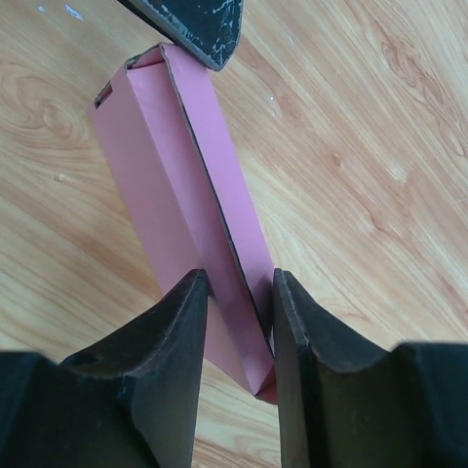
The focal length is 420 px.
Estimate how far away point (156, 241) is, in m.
0.18
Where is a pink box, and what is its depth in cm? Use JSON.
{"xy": [163, 136], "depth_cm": 13.3}
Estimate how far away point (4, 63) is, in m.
0.18
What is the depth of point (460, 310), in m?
0.37
